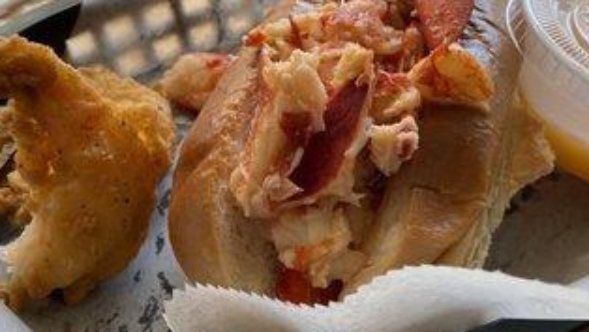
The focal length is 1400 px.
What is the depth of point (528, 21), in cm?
34.8
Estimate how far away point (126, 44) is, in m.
0.394
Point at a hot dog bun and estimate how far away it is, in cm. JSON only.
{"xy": [413, 197], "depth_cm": 32.1}
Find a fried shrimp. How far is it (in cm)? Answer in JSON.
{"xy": [64, 160], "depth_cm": 32.1}
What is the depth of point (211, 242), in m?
0.320
